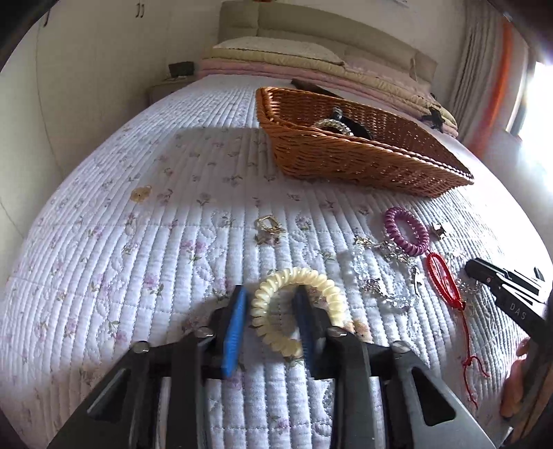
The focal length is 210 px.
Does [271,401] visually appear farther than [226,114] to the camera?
No

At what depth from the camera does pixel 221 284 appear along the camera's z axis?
0.12 m

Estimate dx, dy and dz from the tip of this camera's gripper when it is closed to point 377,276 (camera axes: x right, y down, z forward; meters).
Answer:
(0.077, -0.006, 0.010)

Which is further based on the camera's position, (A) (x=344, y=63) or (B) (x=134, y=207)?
(A) (x=344, y=63)

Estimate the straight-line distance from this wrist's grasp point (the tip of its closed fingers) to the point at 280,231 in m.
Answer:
0.05

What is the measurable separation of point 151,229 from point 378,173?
21.2 cm

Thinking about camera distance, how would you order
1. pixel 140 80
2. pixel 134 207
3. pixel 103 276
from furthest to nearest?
1. pixel 140 80
2. pixel 134 207
3. pixel 103 276

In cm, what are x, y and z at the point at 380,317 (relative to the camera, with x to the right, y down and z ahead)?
(7.0, 5.3, 11.9)

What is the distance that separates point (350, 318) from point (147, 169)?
232 mm

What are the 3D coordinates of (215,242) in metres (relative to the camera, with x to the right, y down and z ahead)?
(-0.039, 0.004, 0.143)

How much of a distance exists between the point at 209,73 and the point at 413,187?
1.08 m

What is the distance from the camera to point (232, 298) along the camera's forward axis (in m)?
0.11

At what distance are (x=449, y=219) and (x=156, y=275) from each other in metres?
0.32

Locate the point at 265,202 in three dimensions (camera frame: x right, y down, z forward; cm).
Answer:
(-0.6, -2.9, 17.7)

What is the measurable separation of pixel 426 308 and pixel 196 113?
0.43m

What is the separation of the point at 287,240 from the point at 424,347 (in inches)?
5.09

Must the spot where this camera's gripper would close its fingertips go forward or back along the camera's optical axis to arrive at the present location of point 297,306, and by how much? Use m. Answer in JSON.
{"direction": "back", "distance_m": 0.023}

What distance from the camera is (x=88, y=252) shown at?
4.68 inches

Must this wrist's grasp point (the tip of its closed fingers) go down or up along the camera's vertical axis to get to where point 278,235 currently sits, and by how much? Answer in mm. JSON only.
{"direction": "up", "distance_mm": 36}

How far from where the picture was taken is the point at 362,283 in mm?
135

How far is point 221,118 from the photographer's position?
11.97 inches

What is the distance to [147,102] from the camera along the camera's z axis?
1.19 m

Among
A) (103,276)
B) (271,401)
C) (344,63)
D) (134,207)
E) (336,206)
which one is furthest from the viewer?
(344,63)

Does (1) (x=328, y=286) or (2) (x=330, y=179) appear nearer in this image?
(1) (x=328, y=286)

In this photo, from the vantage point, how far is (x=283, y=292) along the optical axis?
123 mm

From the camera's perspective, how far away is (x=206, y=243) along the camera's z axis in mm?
142

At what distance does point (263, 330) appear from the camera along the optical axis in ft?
0.34
